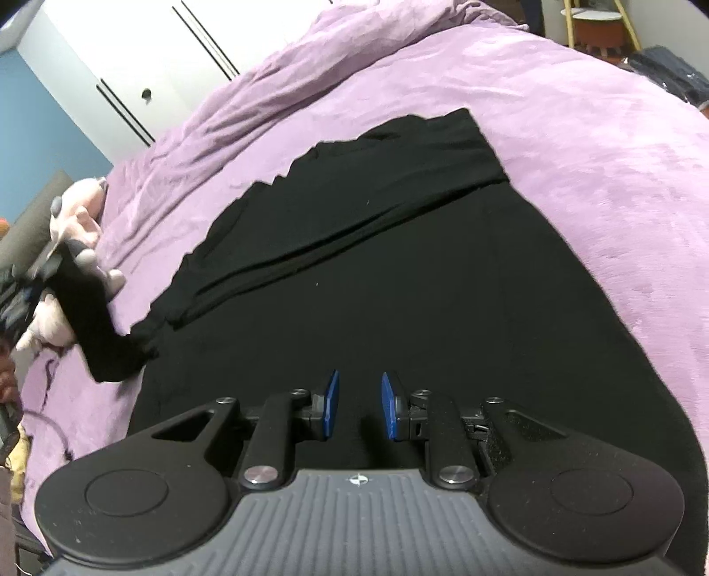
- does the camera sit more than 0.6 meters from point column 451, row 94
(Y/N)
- N
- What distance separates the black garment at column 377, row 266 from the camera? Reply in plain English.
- The distance between the lens and the black garment at column 377, row 266 is 0.240 meters.
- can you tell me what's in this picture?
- a black piece of clothing is spread out on a bed with pinkish-purple bedding, with a two-fingered gripper in front, another gripper holding the cloth at the left, and some plush toys nearby.
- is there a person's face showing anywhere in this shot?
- no, there isn't
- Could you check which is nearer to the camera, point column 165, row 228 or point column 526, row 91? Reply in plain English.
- Depth-wise, of point column 165, row 228 and point column 526, row 91, the nearer is point column 526, row 91.
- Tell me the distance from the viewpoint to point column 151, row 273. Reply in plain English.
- The estimated depth of point column 151, row 273 from the camera is 0.575 meters.
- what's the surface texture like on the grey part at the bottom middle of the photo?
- ridged, with parallel grooves
